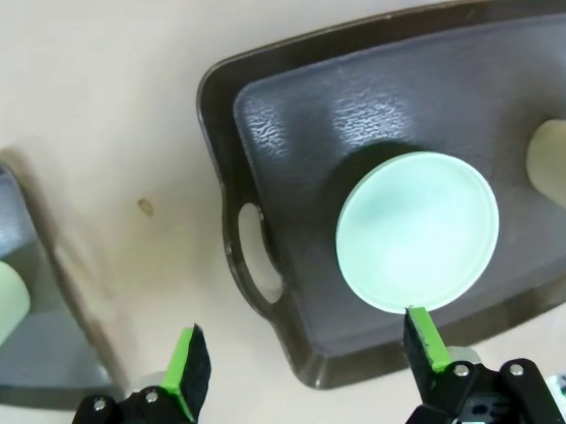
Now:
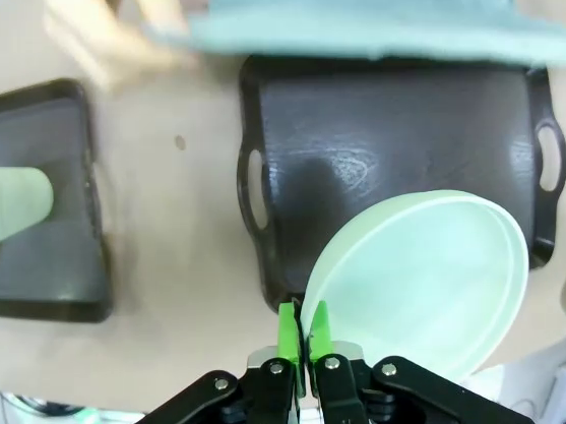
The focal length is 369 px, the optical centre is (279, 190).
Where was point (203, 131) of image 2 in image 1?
[175, 185]
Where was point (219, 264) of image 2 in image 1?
[235, 336]
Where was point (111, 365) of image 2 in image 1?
out of view
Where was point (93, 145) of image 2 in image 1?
[48, 227]
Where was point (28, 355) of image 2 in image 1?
out of view
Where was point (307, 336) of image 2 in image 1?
on the gripper
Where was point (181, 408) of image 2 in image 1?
on the gripper
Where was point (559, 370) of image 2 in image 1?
out of view
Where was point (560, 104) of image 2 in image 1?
out of view
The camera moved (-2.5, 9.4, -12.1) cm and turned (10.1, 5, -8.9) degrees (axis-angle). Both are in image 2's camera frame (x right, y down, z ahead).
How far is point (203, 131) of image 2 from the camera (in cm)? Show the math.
Same point in image 1: (175, 185)
Lens distortion: small
Without the rotation = (175, 185) rotated by (-10.1, -5, 8.9) degrees = (135, 232)
Shift in y = 232 - 131 = 101 px
Pixels from centre = 232 - 190 = 42 px
Depth = (focal length * move down - pixels from centre * move ahead) / shift = (369 * 9.4 - 42 * (-12.1)) / 101 = (3468.6 - (-508.2)) / 101 = 3976.8 / 101 = 39.4 cm
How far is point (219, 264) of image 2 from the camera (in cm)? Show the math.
Same point in image 1: (235, 336)
Lens distortion: too large to triangulate
Estimated depth ~ 41.1 cm
